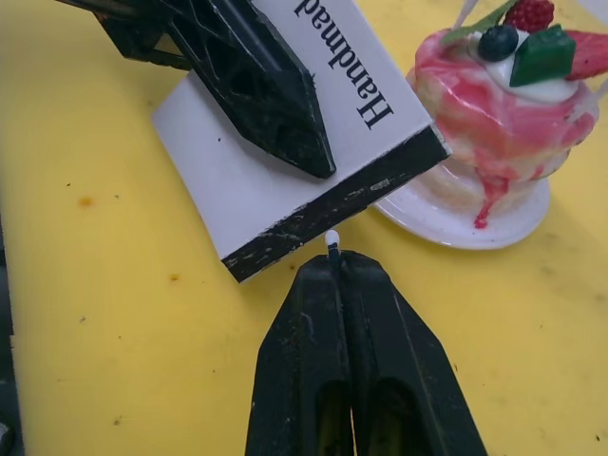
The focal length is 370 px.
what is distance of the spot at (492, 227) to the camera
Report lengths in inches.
approximately 7.3 inches

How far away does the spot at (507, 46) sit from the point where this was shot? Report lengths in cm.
approximately 14.6 centimetres

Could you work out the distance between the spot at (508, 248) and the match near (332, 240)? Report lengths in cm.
approximately 14.0 centimetres

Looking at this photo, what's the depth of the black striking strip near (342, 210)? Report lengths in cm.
approximately 12.0 centimetres

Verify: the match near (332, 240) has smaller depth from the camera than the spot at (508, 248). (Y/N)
Y

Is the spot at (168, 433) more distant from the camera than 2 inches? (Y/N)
Y

